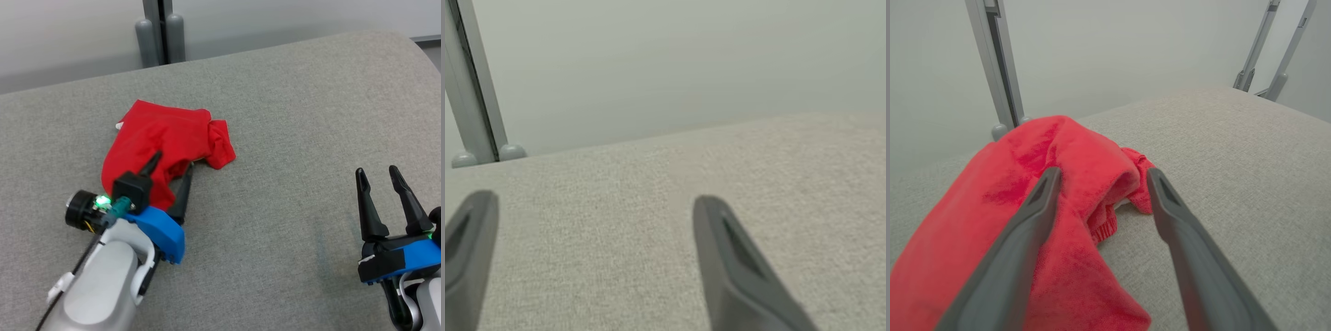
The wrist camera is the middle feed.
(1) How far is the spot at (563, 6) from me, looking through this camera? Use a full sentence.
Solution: Seen from the camera, the spot at (563, 6) lies at a depth of 613 mm.
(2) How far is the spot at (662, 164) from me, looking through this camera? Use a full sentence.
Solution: Seen from the camera, the spot at (662, 164) lies at a depth of 374 mm.
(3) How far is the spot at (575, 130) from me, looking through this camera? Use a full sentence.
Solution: Seen from the camera, the spot at (575, 130) lies at a depth of 697 mm.
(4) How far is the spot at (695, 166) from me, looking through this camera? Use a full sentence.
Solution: Seen from the camera, the spot at (695, 166) lies at a depth of 366 mm.
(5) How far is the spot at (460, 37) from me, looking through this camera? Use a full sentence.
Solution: Seen from the camera, the spot at (460, 37) lies at a depth of 623 mm.
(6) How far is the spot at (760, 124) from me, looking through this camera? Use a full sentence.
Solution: Seen from the camera, the spot at (760, 124) lies at a depth of 444 mm.
